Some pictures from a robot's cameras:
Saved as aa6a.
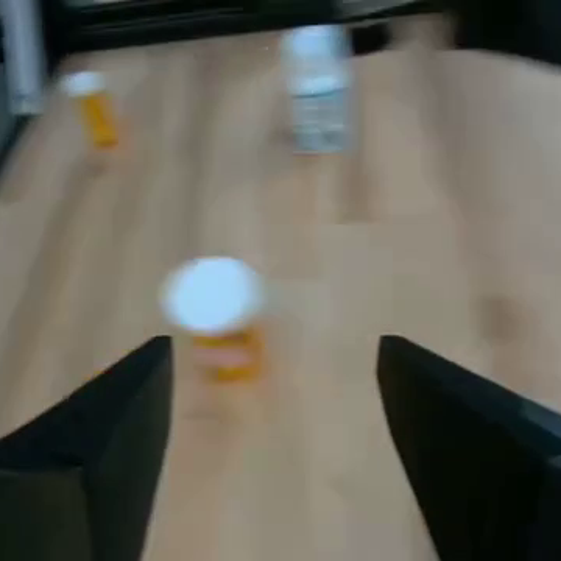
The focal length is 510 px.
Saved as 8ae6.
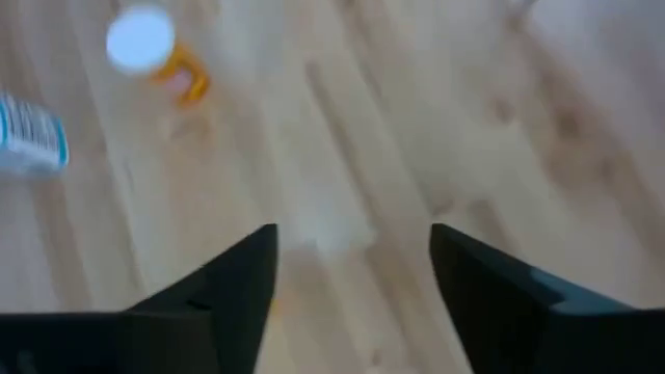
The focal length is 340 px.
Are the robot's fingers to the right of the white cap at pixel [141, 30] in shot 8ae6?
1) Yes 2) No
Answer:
1
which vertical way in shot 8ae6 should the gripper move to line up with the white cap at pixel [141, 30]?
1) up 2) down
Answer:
1
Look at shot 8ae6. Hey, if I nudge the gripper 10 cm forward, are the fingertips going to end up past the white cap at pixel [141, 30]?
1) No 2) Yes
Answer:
1
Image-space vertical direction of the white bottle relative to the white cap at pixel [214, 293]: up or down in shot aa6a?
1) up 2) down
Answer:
1
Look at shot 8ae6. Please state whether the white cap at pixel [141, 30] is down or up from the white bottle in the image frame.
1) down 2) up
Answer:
2
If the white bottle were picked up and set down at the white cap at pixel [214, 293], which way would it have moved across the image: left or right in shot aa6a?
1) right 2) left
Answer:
2
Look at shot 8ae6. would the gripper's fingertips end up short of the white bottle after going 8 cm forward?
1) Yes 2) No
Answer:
1
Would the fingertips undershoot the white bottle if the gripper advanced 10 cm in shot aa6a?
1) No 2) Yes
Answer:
2
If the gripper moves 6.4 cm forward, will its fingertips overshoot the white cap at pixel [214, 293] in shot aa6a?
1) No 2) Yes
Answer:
1
